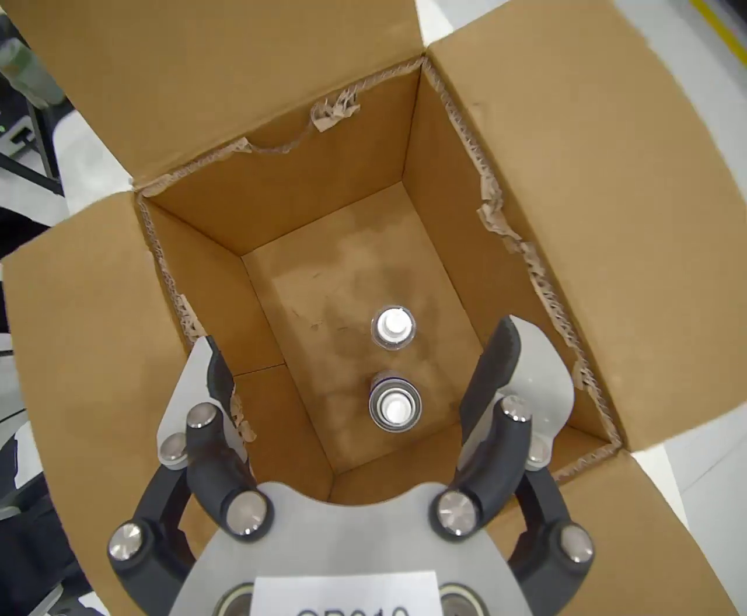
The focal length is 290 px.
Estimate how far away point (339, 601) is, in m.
0.04
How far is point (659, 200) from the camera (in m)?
0.16
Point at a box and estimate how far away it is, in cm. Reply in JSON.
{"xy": [530, 167], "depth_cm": 17.5}
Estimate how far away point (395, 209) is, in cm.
34.0
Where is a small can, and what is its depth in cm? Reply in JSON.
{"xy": [395, 405], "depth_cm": 22.6}
